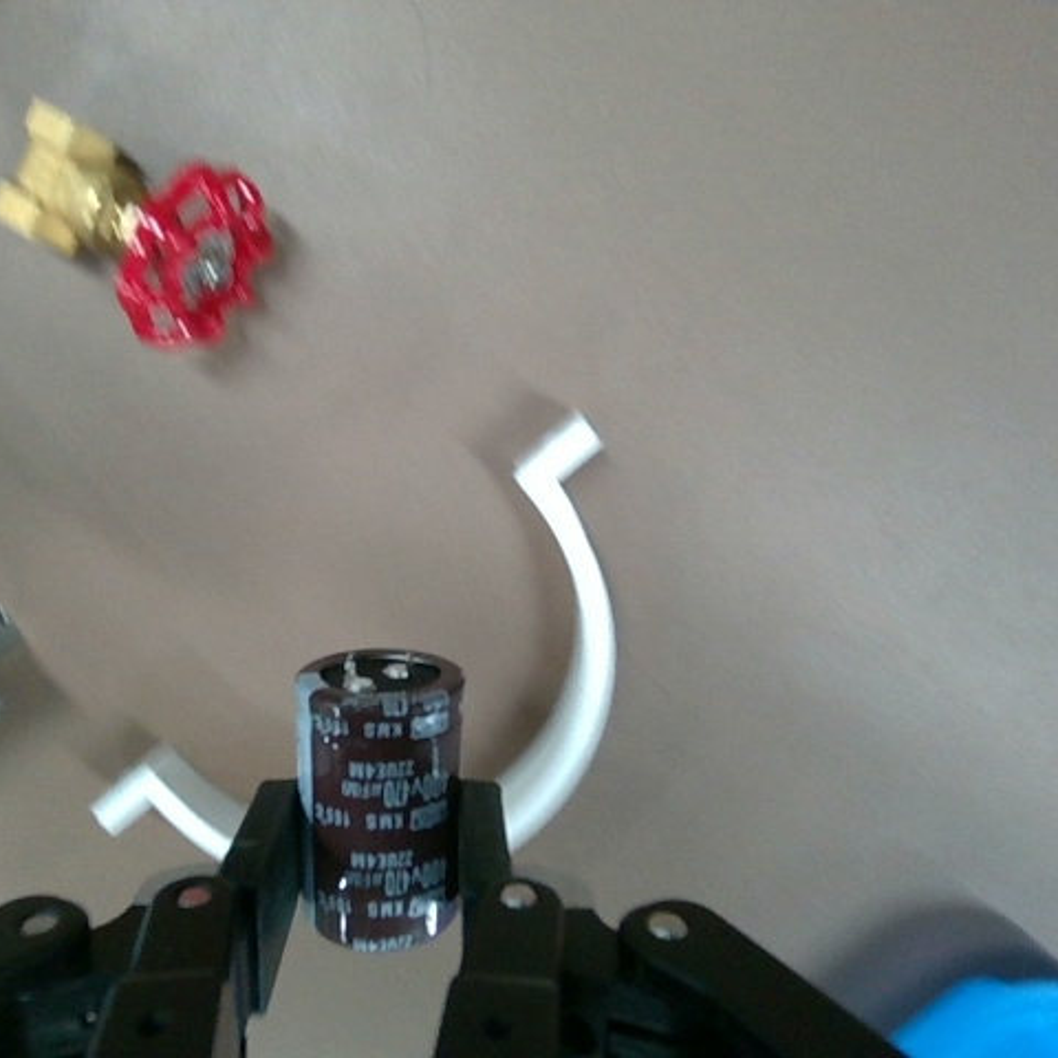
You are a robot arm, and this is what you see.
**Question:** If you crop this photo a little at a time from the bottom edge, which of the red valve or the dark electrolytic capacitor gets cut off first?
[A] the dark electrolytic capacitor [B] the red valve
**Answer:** [A]

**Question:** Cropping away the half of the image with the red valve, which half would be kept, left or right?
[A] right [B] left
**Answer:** [A]

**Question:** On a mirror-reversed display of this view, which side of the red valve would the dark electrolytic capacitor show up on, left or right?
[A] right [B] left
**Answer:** [B]

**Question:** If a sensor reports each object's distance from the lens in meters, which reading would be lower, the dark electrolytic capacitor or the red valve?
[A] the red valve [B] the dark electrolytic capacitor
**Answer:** [B]

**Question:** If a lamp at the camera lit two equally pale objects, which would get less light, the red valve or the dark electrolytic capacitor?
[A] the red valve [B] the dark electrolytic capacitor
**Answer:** [A]

